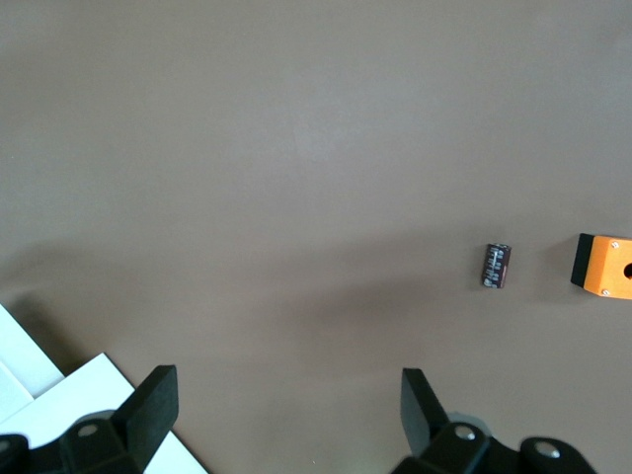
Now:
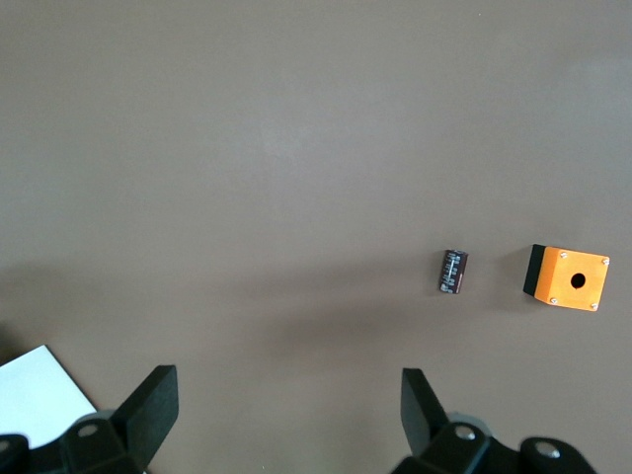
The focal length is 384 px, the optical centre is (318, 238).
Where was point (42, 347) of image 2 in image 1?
[102, 354]
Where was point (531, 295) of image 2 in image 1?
[580, 287]
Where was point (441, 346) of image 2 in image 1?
[486, 340]
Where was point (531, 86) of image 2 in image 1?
[574, 68]
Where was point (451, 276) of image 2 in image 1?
[495, 271]
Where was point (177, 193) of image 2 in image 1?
[216, 202]
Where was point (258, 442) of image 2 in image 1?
[307, 438]
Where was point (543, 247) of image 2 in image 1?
[592, 236]
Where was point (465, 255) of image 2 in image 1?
[508, 248]
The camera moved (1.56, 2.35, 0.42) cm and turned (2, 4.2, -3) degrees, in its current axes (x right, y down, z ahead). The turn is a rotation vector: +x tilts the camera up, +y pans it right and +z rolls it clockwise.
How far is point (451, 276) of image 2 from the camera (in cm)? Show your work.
Same point in image 1: (495, 271)
Lens distortion: small
Corrected for the turn = (495, 271) rotated by (-2, -4.2, 3) degrees = (460, 292)
Disparity in y = 292 − 276 = 16 px
Pixels from centre = 292 − 238 = 54 px
Depth = (focal length × move down − pixels from centre × move ahead) / disparity = (384 × 2.35 − 54 × 0.42) / 16 = (902.4 − 22.68) / 16 = 879.72 / 16 = 55.0 cm
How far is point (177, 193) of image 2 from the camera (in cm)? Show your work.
Same point in image 1: (216, 202)
Lens distortion: small
Corrected for the turn = (216, 202) rotated by (-2, -4.2, 3) degrees = (187, 209)
Disparity in y = 209 − 193 = 16 px
Pixels from centre = 209 − 238 = -29 px
Depth = (focal length × move down − pixels from centre × move ahead) / disparity = (384 × 2.35 − (-29) × 0.42) / 16 = (902.4 − (-12.18)) / 16 = 914.58 / 16 = 57.2 cm
